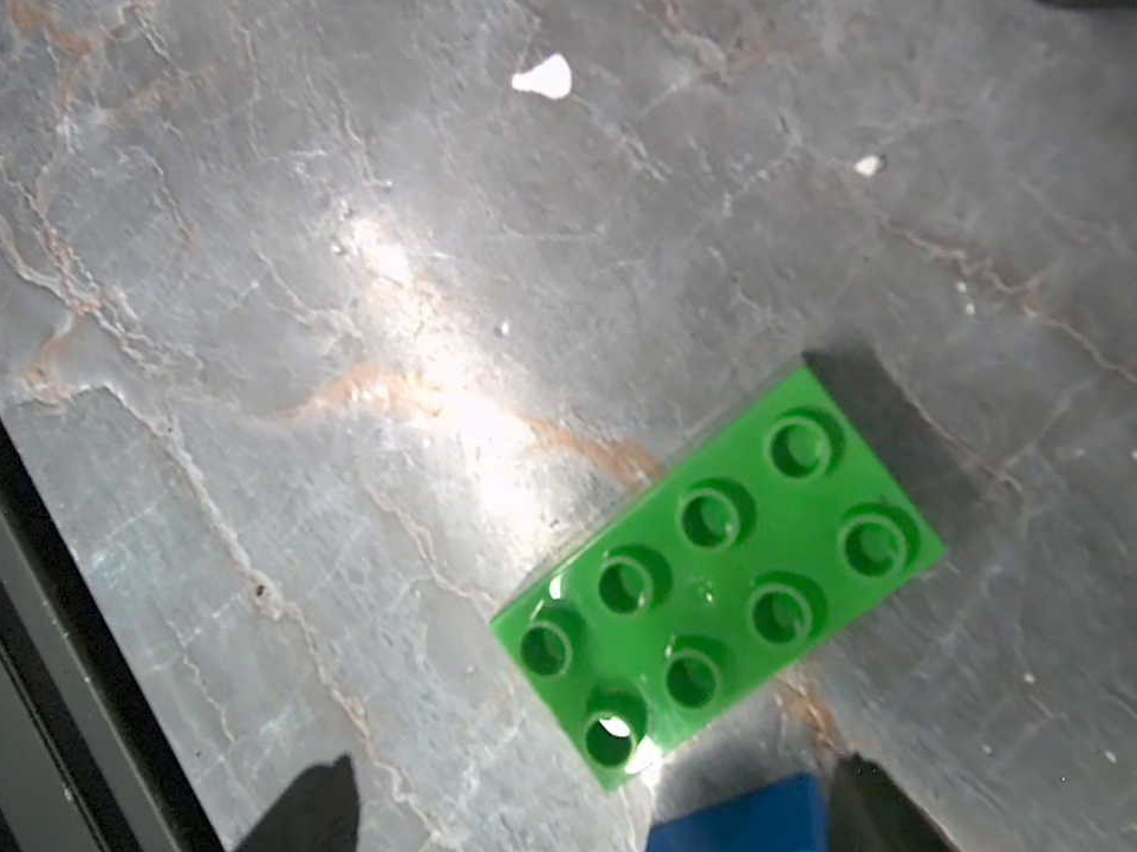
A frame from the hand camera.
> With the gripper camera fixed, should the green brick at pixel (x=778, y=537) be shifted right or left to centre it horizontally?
left
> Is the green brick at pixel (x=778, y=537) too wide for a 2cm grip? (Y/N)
Y
